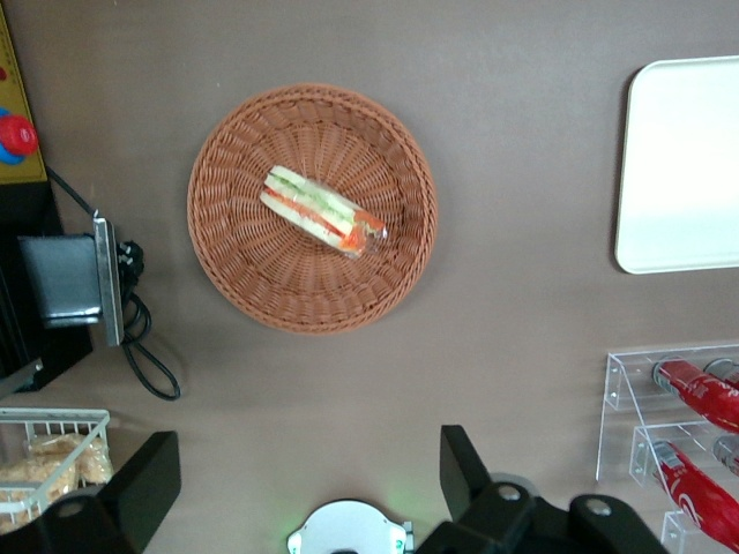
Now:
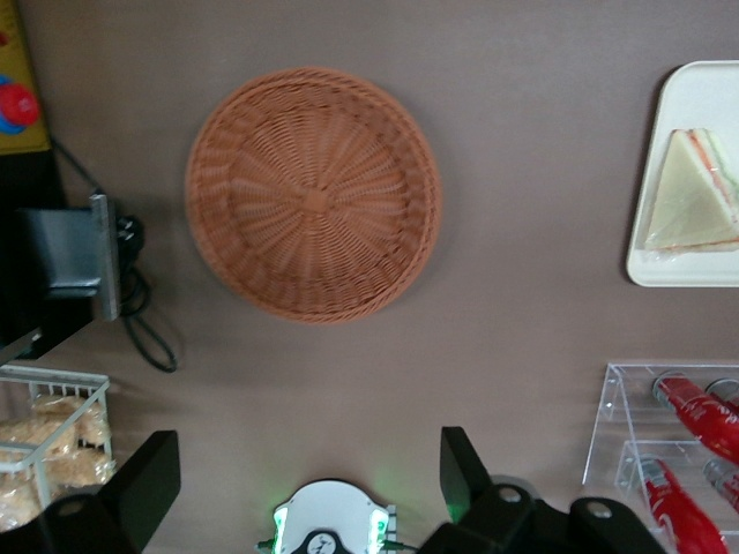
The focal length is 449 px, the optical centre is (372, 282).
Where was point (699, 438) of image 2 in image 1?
[705, 416]
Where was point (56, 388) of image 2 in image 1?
[53, 427]
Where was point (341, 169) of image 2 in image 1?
[337, 180]
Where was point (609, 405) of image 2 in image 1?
[614, 395]
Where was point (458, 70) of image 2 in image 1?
[442, 81]
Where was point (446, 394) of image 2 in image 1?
[454, 398]
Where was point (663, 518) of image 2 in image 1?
[683, 498]
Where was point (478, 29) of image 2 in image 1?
[458, 42]
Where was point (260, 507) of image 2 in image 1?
[273, 537]
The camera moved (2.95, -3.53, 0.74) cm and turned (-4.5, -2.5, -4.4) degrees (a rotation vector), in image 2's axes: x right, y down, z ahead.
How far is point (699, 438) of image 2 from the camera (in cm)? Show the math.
In image 1: (705, 416)
Lens distortion: small
Without the rotation = (705, 416) rotated by (4.5, 2.5, 4.4) degrees = (718, 408)
Parallax in y = 408 - 438 = -30 px
Pixels from centre = 408 - 282 = 126 px
Depth = (focal length · move down - pixels from centre · move ahead) / parallax = (449 · (-3.53) - 126 · 0.74) / (-30) = (-1584.97 - 93.24) / (-30) = -1678.21 / (-30) = 55.9 cm
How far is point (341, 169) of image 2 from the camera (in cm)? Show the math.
In image 1: (337, 180)
Lens distortion: small
Without the rotation = (337, 180) rotated by (4.5, 2.5, 4.4) degrees = (366, 141)
Parallax in y = 141 - 169 = -28 px
Pixels from centre = 141 - 282 = -141 px
Depth = (focal length · move down - pixels from centre · move ahead) / parallax = (449 · (-3.53) - (-141) · 0.74) / (-28) = (-1584.97 - (-104.34)) / (-28) = -1480.63 / (-28) = 52.9 cm
